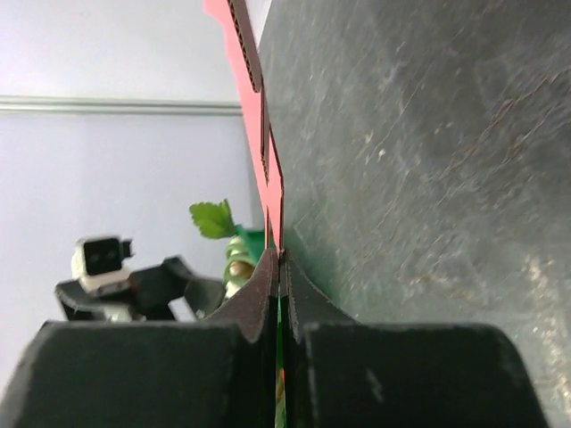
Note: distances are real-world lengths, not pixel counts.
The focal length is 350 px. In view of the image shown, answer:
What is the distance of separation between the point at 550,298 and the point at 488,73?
11.1cm

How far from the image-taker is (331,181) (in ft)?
1.222

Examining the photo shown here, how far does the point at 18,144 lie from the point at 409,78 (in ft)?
3.018

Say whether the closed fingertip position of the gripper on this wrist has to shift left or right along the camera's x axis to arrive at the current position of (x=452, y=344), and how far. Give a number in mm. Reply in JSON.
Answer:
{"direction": "right", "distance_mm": 18}

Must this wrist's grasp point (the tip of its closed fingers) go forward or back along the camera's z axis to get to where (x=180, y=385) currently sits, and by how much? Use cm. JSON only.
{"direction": "back", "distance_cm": 11.7}

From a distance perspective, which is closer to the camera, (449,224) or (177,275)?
(449,224)

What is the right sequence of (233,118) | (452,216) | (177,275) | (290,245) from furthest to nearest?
(233,118)
(290,245)
(177,275)
(452,216)

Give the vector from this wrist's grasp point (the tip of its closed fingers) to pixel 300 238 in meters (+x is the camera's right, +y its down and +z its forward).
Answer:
(0.025, 0.015, 0.339)

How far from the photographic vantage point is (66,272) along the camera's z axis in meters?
0.793

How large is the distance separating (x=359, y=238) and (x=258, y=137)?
0.193 meters

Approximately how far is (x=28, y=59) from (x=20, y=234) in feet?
1.244

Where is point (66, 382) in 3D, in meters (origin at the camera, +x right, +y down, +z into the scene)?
(-0.019, 0.015, 0.031)

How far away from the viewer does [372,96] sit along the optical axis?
282mm

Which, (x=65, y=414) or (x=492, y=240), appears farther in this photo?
(x=492, y=240)

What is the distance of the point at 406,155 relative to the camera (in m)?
0.243

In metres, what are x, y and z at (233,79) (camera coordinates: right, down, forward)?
(-0.121, -0.322, 0.831)

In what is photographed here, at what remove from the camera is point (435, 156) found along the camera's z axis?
214 mm

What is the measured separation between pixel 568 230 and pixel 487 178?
0.046 metres

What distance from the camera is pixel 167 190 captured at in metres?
0.880

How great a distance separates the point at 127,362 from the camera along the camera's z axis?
0.032 metres

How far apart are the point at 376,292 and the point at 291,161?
0.866 ft

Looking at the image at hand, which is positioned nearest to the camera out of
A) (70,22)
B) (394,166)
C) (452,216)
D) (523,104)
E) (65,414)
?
(65,414)

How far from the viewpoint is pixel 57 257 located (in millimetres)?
795

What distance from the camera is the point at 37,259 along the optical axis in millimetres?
783

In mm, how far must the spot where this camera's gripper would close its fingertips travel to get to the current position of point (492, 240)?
113

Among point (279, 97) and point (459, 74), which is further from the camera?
point (279, 97)

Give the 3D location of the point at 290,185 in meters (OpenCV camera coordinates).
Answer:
(0.010, -0.044, 0.517)
